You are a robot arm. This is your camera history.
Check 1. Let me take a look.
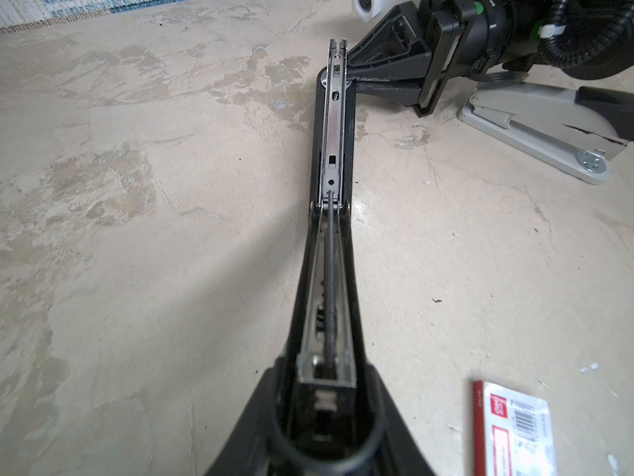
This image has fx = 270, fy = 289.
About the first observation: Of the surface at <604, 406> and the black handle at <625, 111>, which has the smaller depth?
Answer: The surface at <604, 406>
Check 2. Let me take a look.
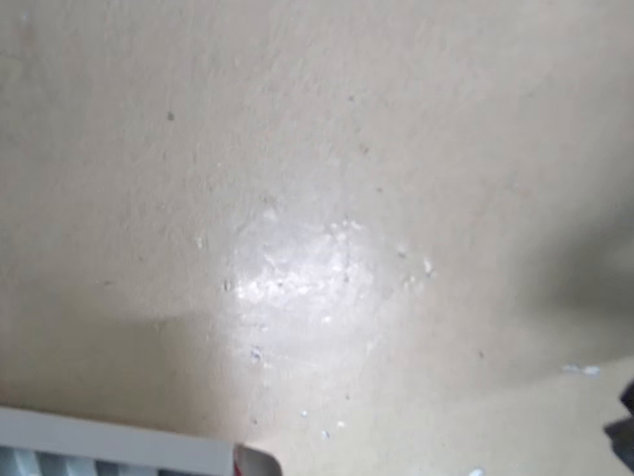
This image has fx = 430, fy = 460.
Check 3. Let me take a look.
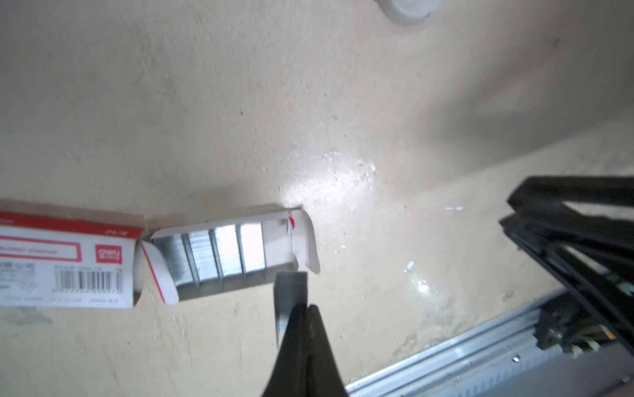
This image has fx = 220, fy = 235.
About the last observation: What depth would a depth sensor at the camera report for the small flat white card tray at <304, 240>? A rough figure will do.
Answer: 134 millimetres
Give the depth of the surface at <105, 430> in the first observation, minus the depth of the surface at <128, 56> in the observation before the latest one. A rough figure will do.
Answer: 66 millimetres
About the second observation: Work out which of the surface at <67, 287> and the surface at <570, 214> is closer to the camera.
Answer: The surface at <67, 287>
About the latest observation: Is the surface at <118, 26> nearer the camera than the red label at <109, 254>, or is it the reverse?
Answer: The surface at <118, 26>
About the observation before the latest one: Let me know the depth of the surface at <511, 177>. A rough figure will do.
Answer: 126 millimetres
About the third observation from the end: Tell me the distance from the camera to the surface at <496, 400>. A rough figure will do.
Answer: 161 millimetres
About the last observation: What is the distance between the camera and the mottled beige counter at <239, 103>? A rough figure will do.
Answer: 96 millimetres
